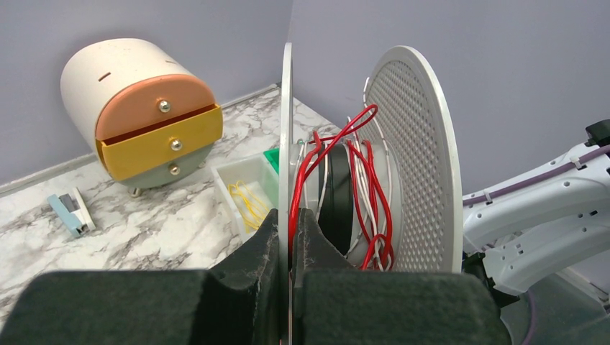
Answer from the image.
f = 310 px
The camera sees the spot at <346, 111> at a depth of 94.4 centimetres.
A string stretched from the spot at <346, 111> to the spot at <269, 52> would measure 29.4 centimetres.
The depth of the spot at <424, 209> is 14.1 centimetres.
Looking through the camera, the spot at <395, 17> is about 72.3 centimetres away.
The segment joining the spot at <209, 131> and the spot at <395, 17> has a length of 50.2 centimetres.
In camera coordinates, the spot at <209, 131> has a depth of 62.8 centimetres.
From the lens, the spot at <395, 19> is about 72.5 centimetres away.
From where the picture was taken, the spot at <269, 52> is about 94.1 centimetres away.
